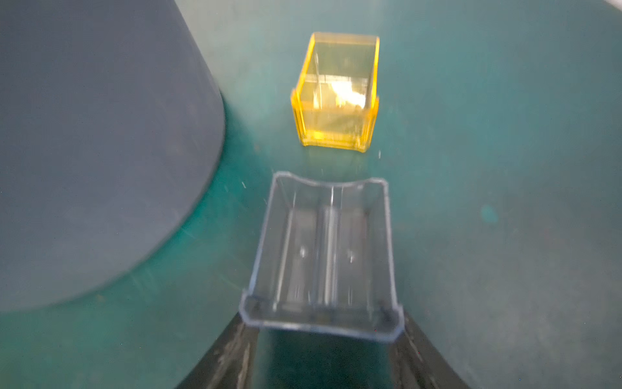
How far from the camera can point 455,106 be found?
15.3 centimetres

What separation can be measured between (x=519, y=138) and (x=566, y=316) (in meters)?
0.10

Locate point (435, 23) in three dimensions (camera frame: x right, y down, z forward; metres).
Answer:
(0.099, -0.132, 0.186)

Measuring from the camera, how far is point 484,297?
0.11m

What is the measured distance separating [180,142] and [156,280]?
74 mm

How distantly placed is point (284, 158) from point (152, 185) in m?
0.07

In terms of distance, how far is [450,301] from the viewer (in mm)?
110

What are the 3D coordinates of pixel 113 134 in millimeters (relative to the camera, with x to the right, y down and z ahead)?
(-78, -20, 83)

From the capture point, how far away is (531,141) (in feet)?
0.46

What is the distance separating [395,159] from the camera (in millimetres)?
141

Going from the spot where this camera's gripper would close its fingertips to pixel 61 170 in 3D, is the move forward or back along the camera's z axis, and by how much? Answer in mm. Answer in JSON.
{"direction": "back", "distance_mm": 21}

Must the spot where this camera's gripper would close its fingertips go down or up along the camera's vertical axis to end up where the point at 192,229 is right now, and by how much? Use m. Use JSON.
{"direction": "up", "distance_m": 0.028}

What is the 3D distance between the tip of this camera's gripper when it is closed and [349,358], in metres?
0.03

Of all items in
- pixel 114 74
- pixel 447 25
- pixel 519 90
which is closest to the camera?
pixel 114 74

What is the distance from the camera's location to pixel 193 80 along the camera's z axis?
0.377ft

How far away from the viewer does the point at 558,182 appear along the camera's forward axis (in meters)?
0.13

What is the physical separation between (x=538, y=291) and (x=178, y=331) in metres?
0.18

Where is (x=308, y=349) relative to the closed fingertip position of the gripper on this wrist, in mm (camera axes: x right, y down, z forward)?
(-6, 22, 11)

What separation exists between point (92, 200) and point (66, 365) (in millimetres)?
90

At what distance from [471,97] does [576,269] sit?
111 mm

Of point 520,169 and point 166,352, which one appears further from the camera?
point 520,169

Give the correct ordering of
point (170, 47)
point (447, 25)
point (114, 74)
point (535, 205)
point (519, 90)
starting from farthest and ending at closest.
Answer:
1. point (447, 25)
2. point (519, 90)
3. point (535, 205)
4. point (170, 47)
5. point (114, 74)

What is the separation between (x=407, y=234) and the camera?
0.405 ft

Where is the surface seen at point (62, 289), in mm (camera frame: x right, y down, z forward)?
(-128, 46, 108)

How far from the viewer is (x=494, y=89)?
0.516 feet

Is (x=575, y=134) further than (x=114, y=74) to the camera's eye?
Yes

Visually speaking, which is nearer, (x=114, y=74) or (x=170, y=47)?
(x=114, y=74)
